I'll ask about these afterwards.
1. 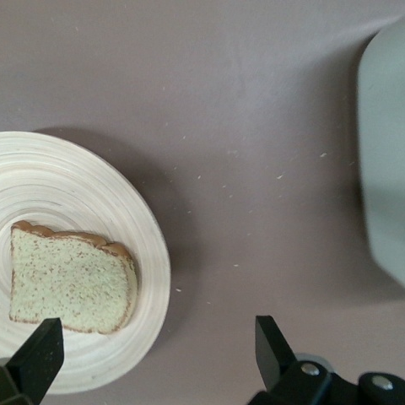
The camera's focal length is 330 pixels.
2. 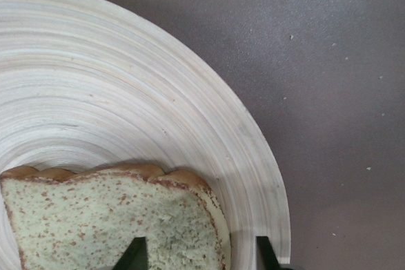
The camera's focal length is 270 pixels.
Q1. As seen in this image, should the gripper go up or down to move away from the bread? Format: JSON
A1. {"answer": "down"}

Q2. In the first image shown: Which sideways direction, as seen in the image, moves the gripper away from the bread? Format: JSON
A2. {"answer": "right"}

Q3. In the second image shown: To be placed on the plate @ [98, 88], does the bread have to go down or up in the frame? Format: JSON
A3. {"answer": "up"}

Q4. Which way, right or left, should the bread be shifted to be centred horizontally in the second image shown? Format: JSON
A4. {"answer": "right"}

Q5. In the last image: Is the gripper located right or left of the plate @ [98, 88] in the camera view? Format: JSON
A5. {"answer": "right"}

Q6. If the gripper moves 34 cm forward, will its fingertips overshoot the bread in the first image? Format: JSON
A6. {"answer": true}

